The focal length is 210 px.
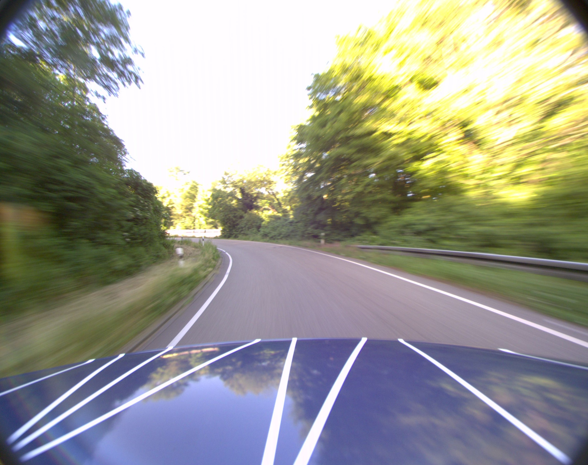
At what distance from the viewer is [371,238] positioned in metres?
11.8

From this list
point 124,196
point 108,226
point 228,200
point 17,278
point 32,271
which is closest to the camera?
point 17,278

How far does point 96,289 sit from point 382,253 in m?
10.5

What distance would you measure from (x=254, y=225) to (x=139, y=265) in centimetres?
2068

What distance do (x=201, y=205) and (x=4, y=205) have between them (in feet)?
263

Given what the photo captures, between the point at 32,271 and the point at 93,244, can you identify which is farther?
the point at 93,244

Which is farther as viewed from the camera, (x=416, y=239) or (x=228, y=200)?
(x=228, y=200)

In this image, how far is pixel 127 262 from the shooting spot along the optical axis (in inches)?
367

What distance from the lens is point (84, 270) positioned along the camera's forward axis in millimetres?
6426

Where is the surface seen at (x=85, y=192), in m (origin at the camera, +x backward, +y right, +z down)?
(-7.32, -7.42, -1.51)

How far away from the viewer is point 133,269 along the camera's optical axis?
1005 centimetres

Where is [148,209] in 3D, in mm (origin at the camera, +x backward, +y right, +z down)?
(-13562, -9651, -1668)

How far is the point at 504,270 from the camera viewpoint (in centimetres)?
420

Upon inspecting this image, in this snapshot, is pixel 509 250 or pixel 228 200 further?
pixel 228 200

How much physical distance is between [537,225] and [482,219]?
7.79 feet

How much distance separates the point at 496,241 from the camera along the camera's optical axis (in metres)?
6.29

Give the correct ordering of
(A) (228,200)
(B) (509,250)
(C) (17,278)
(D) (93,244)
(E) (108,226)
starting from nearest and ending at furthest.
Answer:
(C) (17,278) → (B) (509,250) → (D) (93,244) → (E) (108,226) → (A) (228,200)

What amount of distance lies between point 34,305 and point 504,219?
14409 mm

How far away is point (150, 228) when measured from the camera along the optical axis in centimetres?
1369

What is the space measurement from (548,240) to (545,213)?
1208 millimetres

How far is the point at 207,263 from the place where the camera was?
901cm

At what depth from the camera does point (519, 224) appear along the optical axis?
662 cm

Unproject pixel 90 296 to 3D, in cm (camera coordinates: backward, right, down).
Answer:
(-639, -633, 191)
